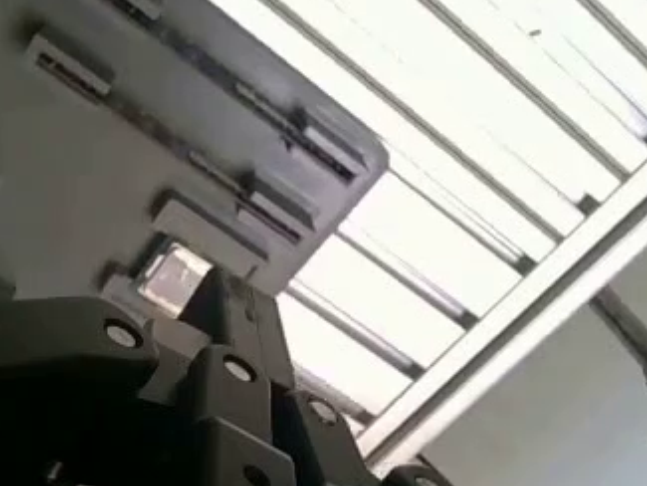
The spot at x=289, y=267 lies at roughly 15 inches from the camera.
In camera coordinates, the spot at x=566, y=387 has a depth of 43 inches.
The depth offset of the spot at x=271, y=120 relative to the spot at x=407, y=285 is -2 inches.
